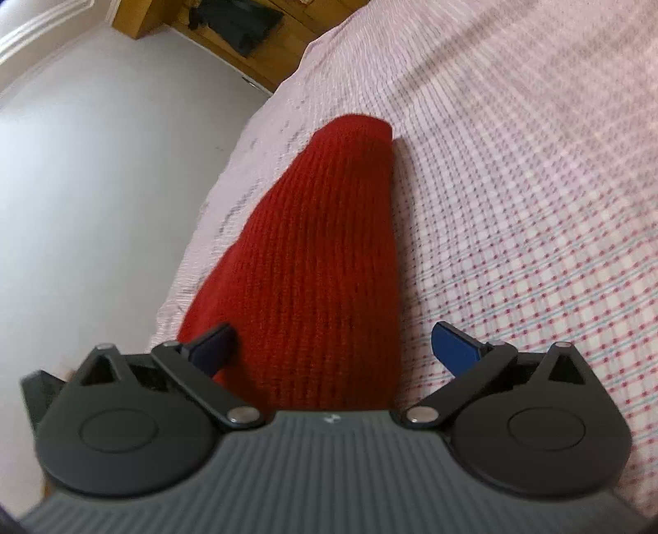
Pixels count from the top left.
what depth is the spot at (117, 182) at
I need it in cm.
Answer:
174
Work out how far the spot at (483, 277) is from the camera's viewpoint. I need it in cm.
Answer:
14
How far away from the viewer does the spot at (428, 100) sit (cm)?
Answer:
23
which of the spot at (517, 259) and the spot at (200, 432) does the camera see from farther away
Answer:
spot at (517, 259)
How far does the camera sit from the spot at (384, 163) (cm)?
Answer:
21
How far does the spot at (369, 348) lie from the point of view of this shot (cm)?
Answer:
13
